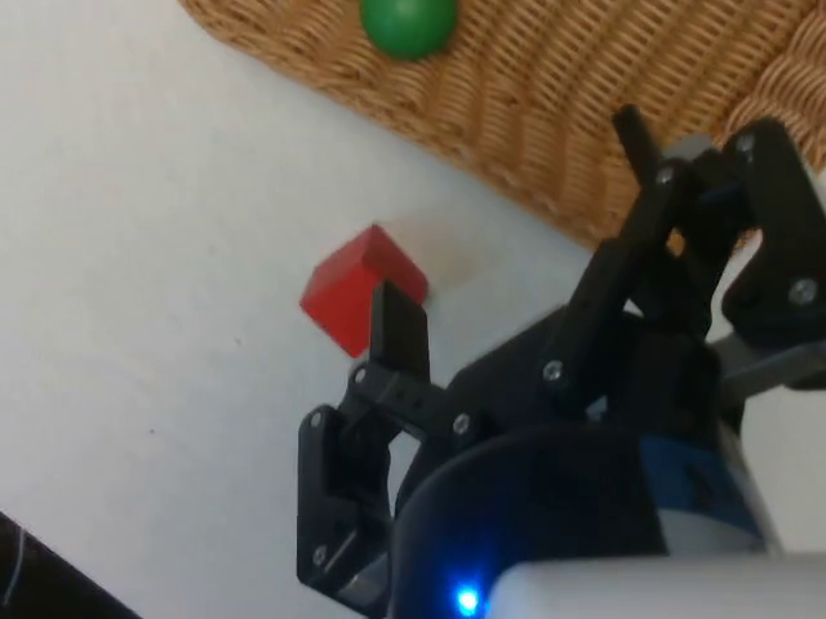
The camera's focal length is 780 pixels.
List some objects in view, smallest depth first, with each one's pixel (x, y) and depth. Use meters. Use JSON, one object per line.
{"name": "green ball", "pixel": [412, 30], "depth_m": 0.348}
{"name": "brown wicker basket", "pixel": [524, 94], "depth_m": 0.395}
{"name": "red cube", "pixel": [337, 295], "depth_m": 0.429}

